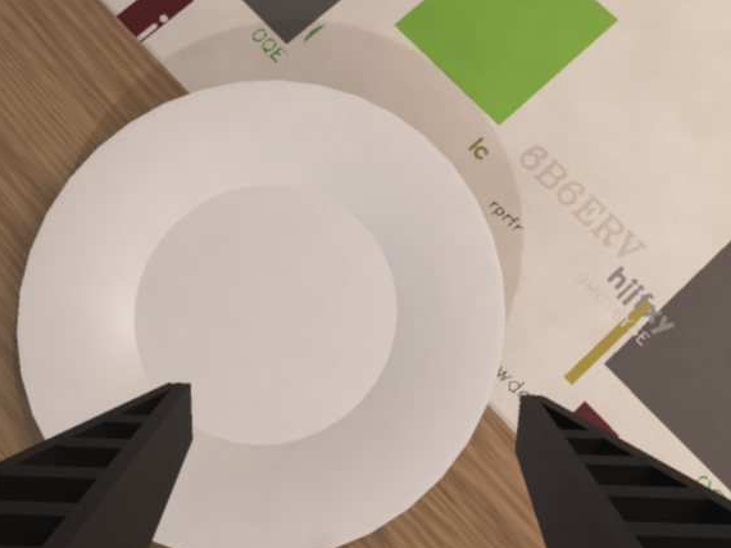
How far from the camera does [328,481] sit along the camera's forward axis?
244mm

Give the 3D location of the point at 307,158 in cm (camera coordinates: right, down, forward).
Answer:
(-2.2, -4.4, 27.4)

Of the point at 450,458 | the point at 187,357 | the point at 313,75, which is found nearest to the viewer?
the point at 450,458

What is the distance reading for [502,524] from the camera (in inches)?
9.83

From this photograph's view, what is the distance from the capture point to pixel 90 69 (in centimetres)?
29.5

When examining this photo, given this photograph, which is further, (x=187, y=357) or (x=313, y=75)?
(x=313, y=75)

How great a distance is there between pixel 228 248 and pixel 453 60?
11.9 centimetres

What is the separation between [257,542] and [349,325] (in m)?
0.08

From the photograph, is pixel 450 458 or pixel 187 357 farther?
pixel 187 357

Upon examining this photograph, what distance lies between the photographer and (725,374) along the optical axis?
26.1cm

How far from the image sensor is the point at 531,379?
0.26m

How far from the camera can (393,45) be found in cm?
29.5

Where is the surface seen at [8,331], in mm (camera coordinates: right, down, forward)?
(-135, 22, 270)

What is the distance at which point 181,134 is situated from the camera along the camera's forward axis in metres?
0.27

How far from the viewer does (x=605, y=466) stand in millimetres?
109

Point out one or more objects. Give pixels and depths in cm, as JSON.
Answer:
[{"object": "plate", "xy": [271, 311], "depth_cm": 26.5}]

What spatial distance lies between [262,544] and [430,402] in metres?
0.07

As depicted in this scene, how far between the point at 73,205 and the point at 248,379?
0.300 ft
